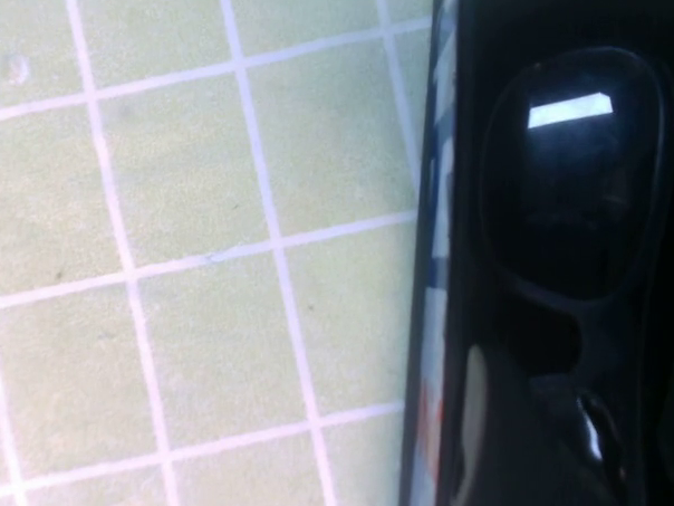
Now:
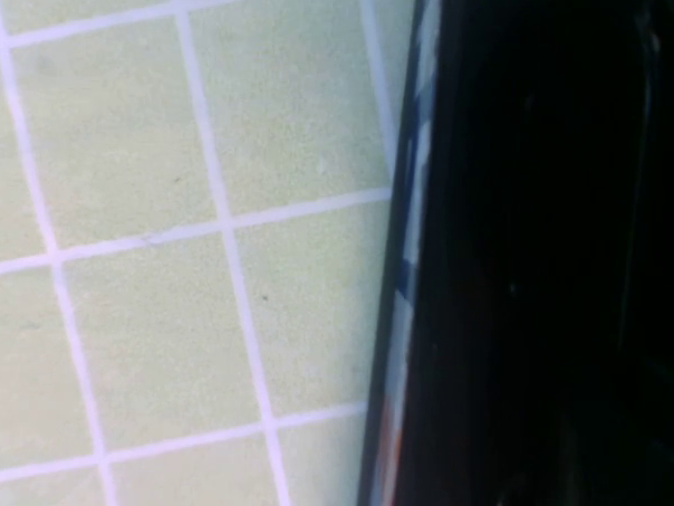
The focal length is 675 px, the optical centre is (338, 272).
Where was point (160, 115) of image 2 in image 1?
[222, 153]
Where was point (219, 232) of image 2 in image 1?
[271, 251]
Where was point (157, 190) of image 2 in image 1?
[219, 216]
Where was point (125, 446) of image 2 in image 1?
[186, 444]
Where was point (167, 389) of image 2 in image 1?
[225, 391]
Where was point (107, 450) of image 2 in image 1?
[170, 449]
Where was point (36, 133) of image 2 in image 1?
[117, 170]
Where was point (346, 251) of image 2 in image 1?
[381, 266]
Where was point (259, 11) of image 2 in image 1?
[305, 67]
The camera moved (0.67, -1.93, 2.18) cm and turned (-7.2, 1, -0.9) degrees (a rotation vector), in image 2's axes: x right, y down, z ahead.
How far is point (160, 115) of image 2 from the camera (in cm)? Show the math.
In image 1: (222, 153)
Lens distortion: small
With the camera's turn undone = (222, 153) rotated by (7.2, -1, 0.9) degrees = (209, 61)
Shift in y = 61 − 115 = -54 px
Pixels from centre = 61 − 272 = -211 px
Depth = (focal length × move down − pixels from centre × move ahead) / shift = (675 × (-1.93) − (-211) × 2.18) / (-54) = (-1302.75 − (-459.98)) / (-54) = -842.77 / (-54) = 15.6 cm
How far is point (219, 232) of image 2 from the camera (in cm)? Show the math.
In image 1: (271, 251)
Lens distortion: small
With the camera's turn undone = (271, 251) rotated by (7.2, -1, 0.9) degrees = (259, 164)
Shift in y = 164 − 232 = -68 px
Pixels from centre = 164 − 272 = -108 px
Depth = (focal length × move down − pixels from centre × move ahead) / shift = (675 × (-1.93) − (-108) × 2.18) / (-68) = (-1302.75 − (-235.44)) / (-68) = -1067.31 / (-68) = 15.7 cm
